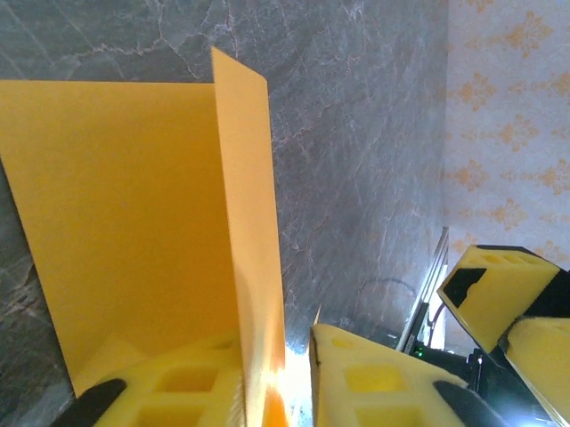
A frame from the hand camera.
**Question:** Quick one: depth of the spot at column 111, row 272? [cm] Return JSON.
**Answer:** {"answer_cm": 9.3}

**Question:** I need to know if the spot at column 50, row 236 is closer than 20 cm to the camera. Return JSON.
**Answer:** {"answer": true}

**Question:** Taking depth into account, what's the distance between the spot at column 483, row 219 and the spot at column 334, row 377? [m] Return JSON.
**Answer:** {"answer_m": 0.666}

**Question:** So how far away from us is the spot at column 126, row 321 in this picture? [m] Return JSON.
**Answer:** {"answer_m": 0.099}

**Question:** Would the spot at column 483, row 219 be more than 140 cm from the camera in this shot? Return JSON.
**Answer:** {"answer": false}

